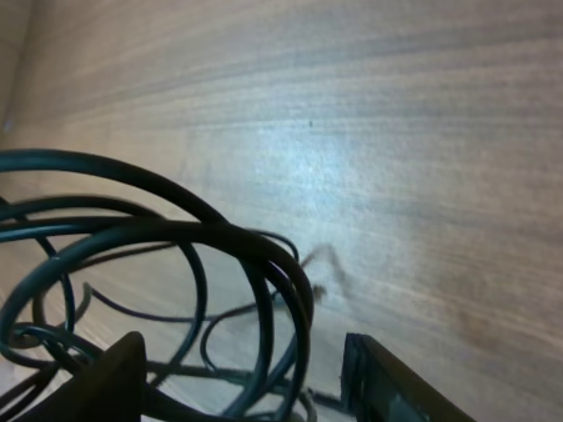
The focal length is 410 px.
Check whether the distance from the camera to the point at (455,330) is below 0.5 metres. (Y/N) Y.
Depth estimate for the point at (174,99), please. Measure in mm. Roughly 407 millimetres.
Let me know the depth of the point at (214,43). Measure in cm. Roughly 38.2 centimetres.
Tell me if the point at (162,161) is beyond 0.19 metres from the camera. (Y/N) Y.
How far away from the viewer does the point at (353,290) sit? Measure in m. Roughly 0.255 metres.
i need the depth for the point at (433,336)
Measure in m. Roughly 0.223 metres.
